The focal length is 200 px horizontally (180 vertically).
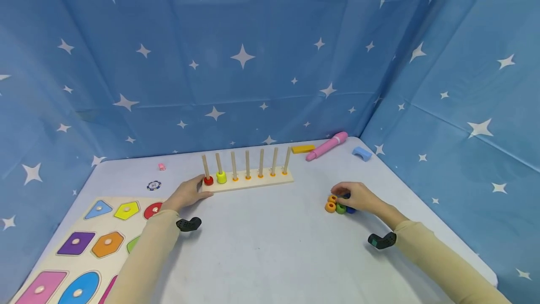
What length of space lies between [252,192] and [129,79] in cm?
47.2

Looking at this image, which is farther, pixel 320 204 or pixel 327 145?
pixel 327 145

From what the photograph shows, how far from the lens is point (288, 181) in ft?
2.12

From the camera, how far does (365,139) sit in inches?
33.19

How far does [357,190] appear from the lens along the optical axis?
0.51 m

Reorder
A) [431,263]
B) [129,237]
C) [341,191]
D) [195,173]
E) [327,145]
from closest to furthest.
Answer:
[431,263]
[129,237]
[341,191]
[195,173]
[327,145]

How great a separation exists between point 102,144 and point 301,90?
0.66m

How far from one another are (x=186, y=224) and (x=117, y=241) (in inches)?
7.14

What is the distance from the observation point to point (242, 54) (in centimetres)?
51.1

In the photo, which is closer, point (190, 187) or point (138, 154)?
point (190, 187)

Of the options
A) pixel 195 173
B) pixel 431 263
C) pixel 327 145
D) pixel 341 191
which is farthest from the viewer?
pixel 327 145

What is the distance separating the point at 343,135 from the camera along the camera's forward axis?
803 millimetres

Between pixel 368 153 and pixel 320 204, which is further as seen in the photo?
pixel 368 153

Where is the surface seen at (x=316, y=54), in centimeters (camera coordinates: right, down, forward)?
(14.3, -30.9, 56.8)

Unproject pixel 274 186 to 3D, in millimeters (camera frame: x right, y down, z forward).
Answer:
(25, 123, 634)

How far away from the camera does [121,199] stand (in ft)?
1.84

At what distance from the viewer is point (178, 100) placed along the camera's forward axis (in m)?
0.57

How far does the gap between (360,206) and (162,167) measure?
61.6 cm

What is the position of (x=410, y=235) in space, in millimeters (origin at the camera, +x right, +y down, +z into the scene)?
(293, 189, 405)

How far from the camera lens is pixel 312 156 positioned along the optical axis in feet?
2.36

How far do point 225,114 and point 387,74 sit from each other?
564 mm

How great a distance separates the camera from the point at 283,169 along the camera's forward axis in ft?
2.19

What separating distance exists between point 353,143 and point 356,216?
0.38 meters
